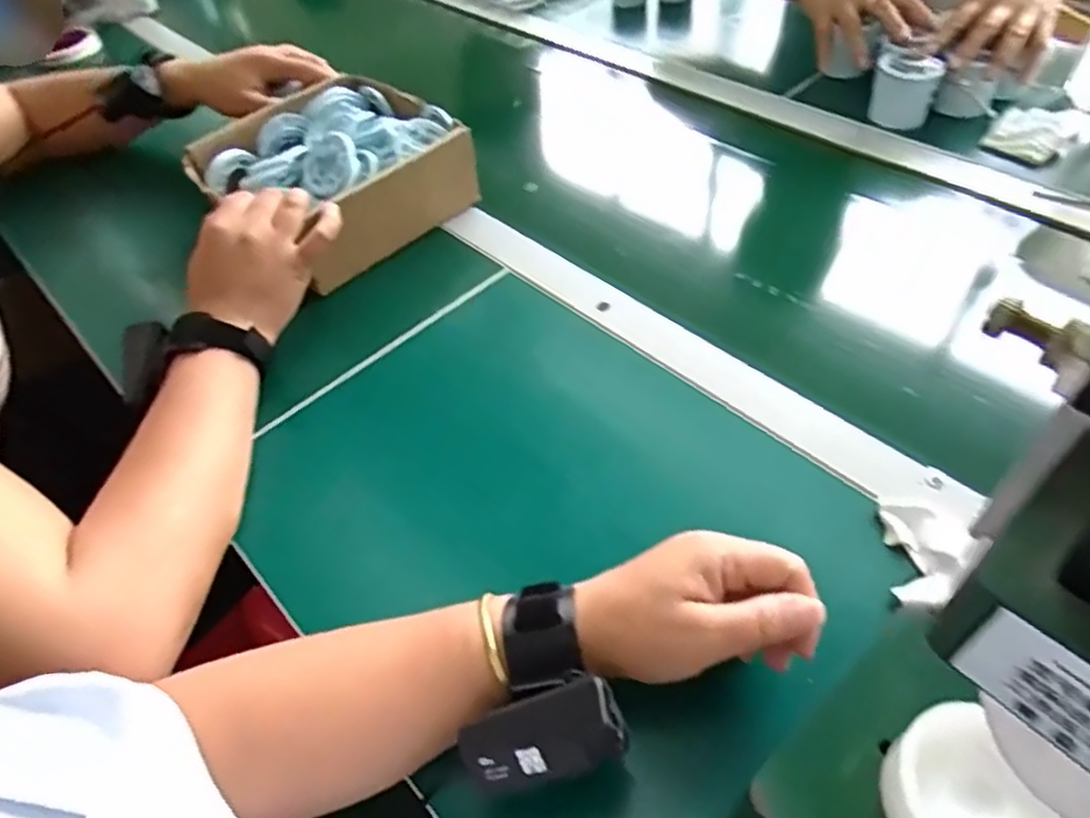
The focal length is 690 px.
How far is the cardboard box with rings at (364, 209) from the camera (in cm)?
62.3
